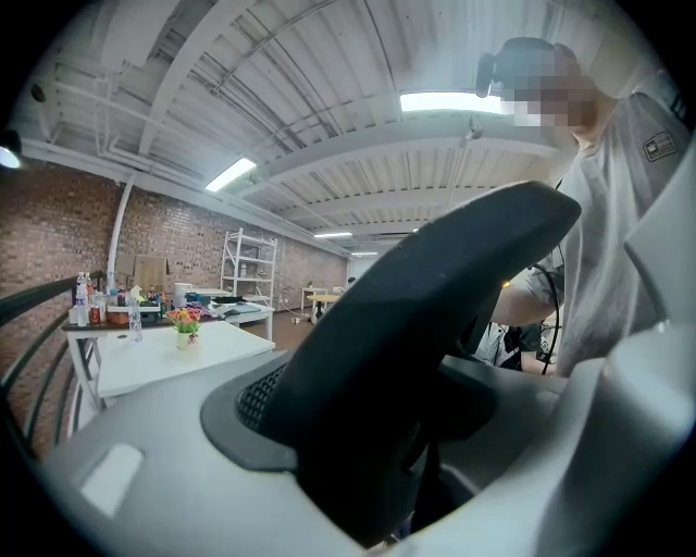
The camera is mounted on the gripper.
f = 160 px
**Question:** Out of the dark backrest seen at 435,294 and point 381,231, which one is the farther away?
**Answer:** point 381,231

**Question:** Compare point 367,236 with point 380,152: which one is closer to the camera?
**Answer:** point 380,152

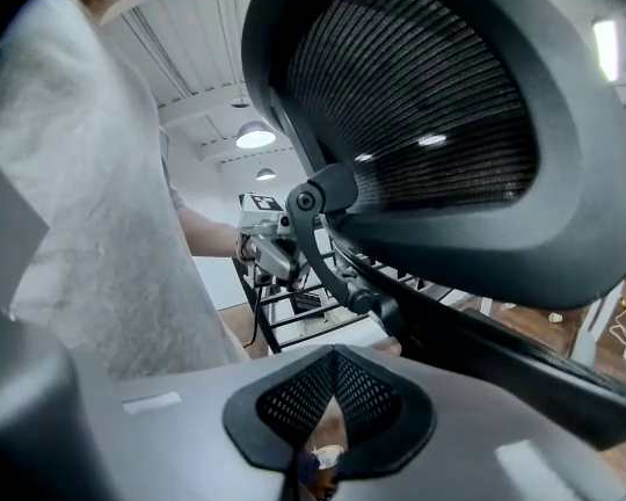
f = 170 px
**Question:** Out of point 269,218 and point 271,158, which one is the farther away?
**Answer:** point 271,158

**Question:** Compare point 256,233 with point 234,186: which one is closer to the camera?
**Answer:** point 256,233

